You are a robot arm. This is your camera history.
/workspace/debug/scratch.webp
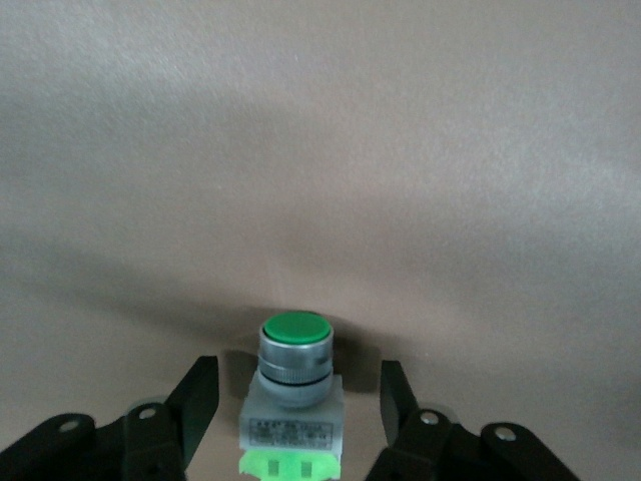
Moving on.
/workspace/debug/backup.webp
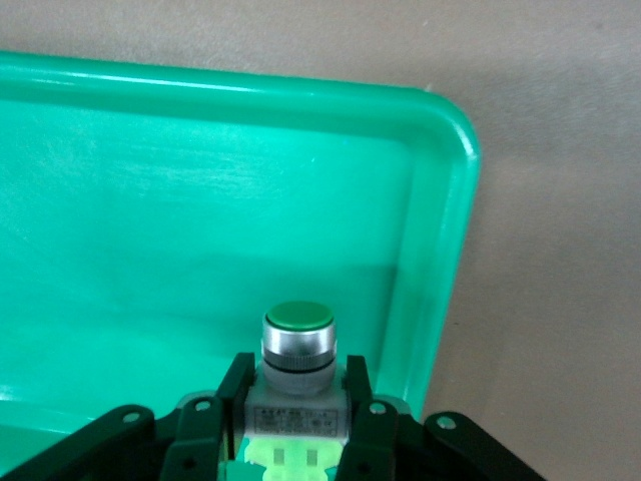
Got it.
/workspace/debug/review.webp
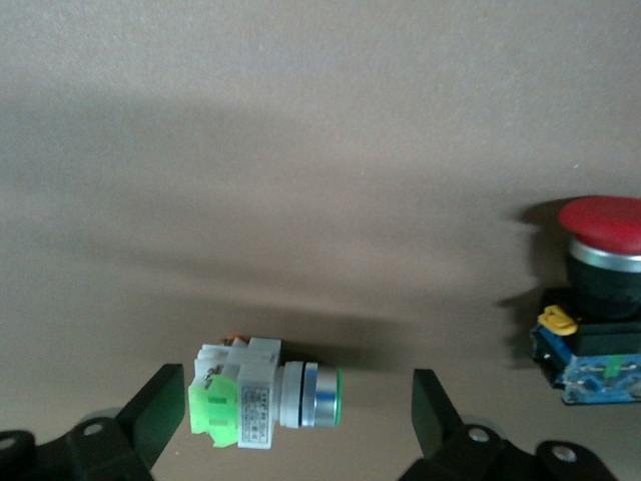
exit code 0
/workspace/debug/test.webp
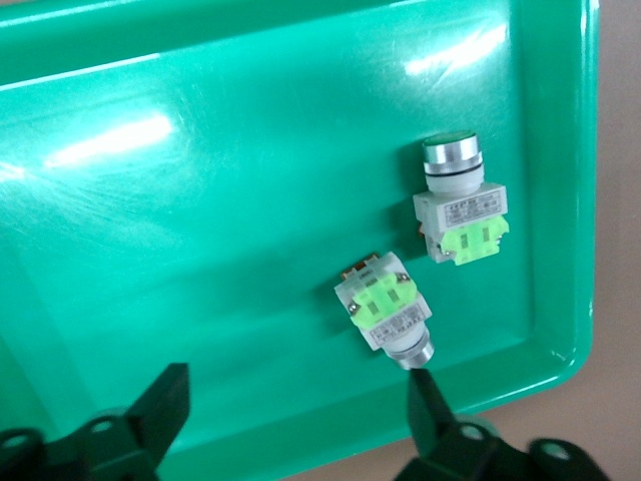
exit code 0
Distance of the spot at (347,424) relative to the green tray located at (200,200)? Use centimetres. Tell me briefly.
About 15.8cm apart.
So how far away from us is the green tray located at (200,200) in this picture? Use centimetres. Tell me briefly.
Looks like 19.3cm.
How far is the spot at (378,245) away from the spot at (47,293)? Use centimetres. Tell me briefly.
Roughly 17.2cm in a straight line.
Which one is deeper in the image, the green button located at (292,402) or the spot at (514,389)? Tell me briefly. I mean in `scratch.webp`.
The spot at (514,389), it's more distant.
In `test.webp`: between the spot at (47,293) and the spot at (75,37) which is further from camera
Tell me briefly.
The spot at (47,293) is more distant.
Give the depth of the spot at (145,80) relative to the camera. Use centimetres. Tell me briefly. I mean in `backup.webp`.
14.2cm.
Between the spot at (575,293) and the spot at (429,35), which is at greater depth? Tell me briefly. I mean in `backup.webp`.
The spot at (575,293), I'd say.
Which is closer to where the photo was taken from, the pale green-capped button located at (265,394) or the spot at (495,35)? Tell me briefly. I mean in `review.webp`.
It looks like the spot at (495,35) is nearer.
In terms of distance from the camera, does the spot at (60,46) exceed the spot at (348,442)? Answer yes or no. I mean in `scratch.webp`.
No.
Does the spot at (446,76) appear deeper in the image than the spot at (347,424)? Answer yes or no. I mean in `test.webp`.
No.
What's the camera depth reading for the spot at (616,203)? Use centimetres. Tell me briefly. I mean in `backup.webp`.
17.3cm.
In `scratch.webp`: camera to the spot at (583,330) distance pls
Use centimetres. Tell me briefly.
I'd estimate 15.1cm.
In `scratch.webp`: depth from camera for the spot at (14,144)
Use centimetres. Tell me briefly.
About 14.1cm from the camera.
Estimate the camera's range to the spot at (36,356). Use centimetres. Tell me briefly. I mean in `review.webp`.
Somewhere near 18.4cm.
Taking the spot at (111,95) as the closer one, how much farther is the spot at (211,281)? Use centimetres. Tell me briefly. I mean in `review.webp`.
That's about 2.4cm.
